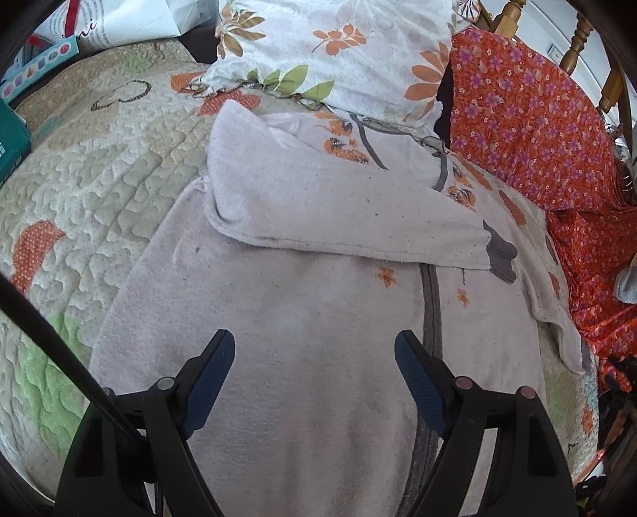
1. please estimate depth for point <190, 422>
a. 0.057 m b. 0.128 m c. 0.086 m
a. 0.057 m
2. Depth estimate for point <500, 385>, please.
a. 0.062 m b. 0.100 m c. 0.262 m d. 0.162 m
d. 0.162 m
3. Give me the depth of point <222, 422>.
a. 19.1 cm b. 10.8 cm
b. 10.8 cm
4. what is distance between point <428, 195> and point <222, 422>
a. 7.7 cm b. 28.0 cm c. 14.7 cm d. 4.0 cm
b. 28.0 cm
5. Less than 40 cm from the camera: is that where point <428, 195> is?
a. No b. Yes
b. Yes
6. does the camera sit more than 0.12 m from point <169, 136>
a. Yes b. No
a. Yes
